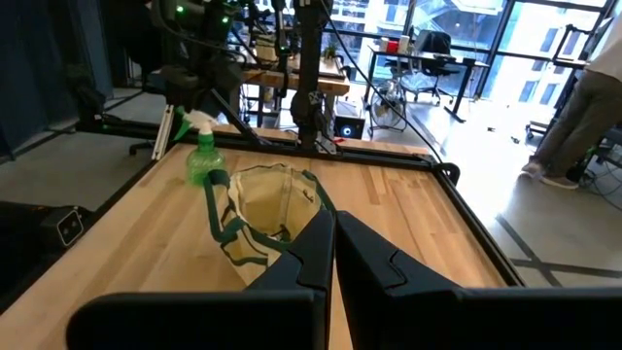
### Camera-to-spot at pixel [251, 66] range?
5.7 feet

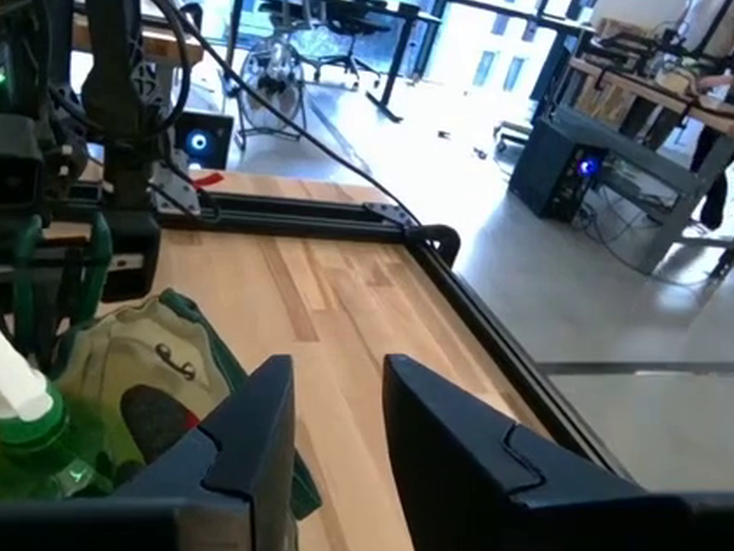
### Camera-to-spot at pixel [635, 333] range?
8.6 feet

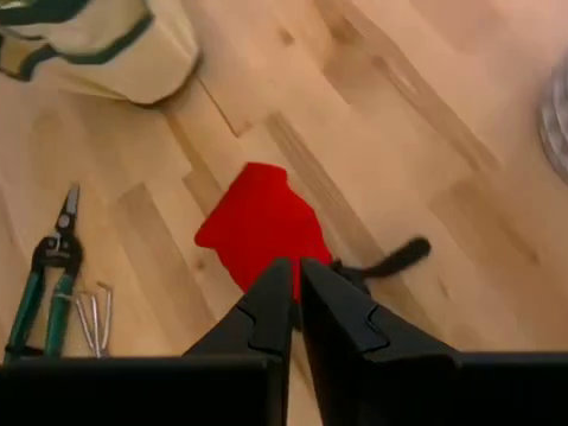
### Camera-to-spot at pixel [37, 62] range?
0.8 feet

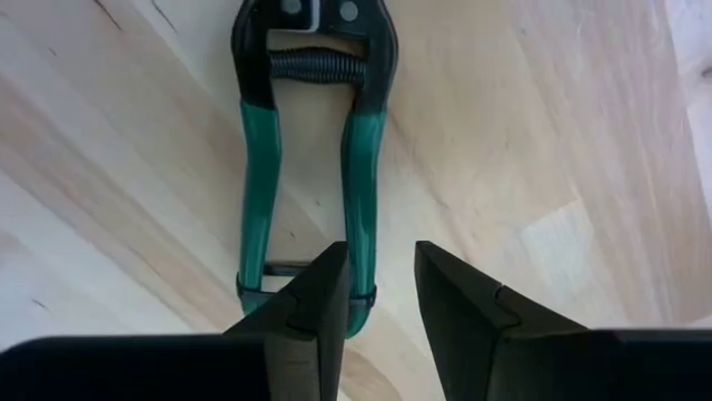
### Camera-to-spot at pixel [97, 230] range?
0.4 feet

